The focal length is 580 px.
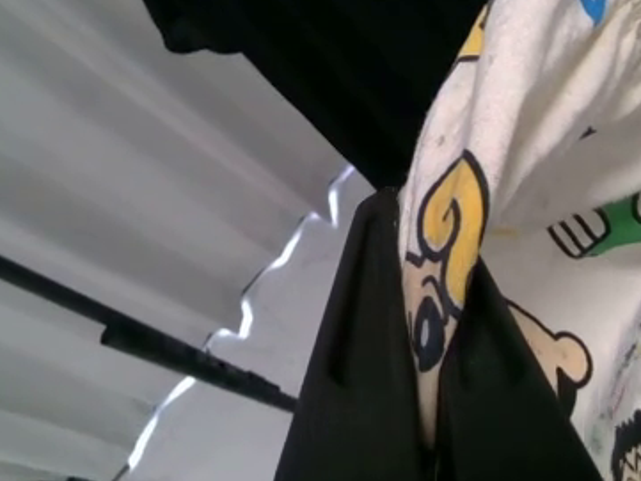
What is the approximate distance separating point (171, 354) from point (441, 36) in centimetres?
48.5

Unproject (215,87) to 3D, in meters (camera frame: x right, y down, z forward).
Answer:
(-0.245, -0.359, 1.365)

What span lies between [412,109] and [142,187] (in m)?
0.841

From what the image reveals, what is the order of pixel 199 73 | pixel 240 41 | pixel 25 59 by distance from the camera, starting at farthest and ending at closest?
pixel 199 73 > pixel 25 59 > pixel 240 41

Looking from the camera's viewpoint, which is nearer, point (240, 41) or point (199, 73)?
point (240, 41)

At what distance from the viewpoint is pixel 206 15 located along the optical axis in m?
0.709

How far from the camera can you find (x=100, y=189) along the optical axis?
133.3cm

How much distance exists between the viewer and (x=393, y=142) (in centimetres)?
82.8

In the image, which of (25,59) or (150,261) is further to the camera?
(150,261)

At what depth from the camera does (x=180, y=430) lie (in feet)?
5.368

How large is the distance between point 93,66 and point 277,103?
45.3 centimetres

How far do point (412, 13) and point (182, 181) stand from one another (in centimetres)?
95.4

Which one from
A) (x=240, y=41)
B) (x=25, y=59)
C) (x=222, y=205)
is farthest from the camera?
(x=222, y=205)

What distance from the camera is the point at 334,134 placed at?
0.848 metres

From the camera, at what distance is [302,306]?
1.589 metres

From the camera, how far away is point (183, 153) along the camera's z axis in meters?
1.409

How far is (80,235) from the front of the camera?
134.1cm

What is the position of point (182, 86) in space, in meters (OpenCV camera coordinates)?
(-0.312, -0.350, 1.316)

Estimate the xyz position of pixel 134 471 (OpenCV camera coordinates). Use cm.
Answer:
(-52.4, 65.2, 166.9)

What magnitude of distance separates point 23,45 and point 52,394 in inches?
33.96

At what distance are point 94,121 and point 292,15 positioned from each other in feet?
2.475

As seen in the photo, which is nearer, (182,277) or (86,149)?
(86,149)

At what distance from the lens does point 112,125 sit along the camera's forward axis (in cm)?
128.5
